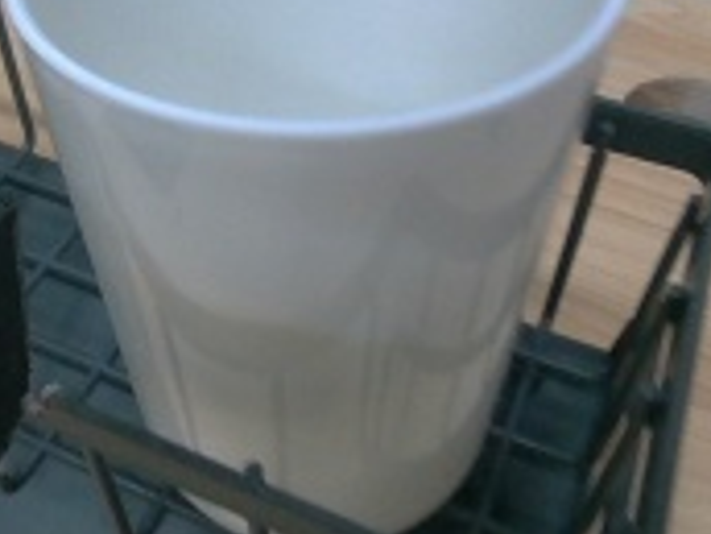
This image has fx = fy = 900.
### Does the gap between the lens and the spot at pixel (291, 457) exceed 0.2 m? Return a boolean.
false

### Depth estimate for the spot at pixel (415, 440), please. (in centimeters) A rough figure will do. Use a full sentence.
From the lens, the spot at pixel (415, 440) is about 13 cm away.

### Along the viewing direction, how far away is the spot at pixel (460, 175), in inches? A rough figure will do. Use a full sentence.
From the viewpoint of this photo, the spot at pixel (460, 175) is 4 in away.

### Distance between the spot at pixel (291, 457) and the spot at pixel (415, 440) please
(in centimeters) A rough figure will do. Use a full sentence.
The spot at pixel (291, 457) and the spot at pixel (415, 440) sit about 2 cm from each other.

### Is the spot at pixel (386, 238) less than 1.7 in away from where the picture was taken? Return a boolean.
false

